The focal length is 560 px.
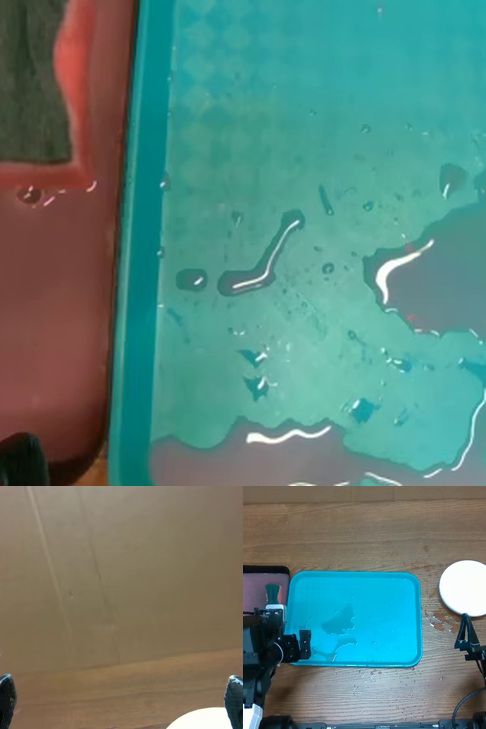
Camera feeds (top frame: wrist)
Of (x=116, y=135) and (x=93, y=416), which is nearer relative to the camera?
(x=93, y=416)

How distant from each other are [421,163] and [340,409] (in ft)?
0.401

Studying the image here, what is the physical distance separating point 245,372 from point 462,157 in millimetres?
146

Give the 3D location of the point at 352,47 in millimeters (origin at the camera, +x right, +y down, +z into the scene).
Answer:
(55, -97, 278)

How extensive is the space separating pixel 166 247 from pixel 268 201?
0.162 feet

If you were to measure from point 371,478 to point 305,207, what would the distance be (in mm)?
121

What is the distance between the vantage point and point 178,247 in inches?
9.80

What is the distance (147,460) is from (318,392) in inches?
2.90

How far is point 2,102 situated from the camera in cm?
23.4

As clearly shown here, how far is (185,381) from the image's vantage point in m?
0.234

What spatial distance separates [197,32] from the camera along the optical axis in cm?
27.6

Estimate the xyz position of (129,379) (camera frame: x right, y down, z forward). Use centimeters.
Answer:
(-4.4, 5.4, 22.6)

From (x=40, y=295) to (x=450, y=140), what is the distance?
0.653 ft

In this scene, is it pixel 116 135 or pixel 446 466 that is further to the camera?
pixel 116 135

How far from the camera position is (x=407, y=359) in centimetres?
23.9

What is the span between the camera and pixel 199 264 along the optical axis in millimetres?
247

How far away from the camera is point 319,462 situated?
22.7 cm

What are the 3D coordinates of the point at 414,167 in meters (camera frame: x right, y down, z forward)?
(0.082, -0.036, 0.262)

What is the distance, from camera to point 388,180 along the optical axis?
0.260 metres

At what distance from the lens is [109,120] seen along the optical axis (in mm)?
262
